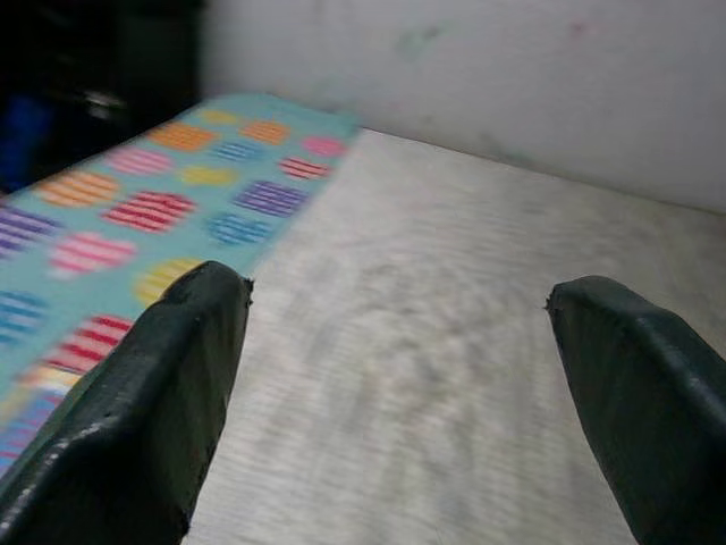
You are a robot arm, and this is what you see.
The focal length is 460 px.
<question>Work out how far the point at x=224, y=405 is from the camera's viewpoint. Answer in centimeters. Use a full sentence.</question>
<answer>The estimated depth of the point at x=224, y=405 from the camera is 8.9 centimeters.</answer>
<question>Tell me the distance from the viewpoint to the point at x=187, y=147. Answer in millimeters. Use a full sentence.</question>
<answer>The point at x=187, y=147 appears at a camera distance of 1114 millimeters.</answer>
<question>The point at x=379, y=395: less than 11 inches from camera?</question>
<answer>No.</answer>
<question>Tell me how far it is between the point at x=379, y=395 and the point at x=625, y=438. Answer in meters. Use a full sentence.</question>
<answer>The real-world distance between the point at x=379, y=395 and the point at x=625, y=438 is approximately 0.550 meters.</answer>
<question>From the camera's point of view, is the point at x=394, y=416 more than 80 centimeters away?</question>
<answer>No.</answer>
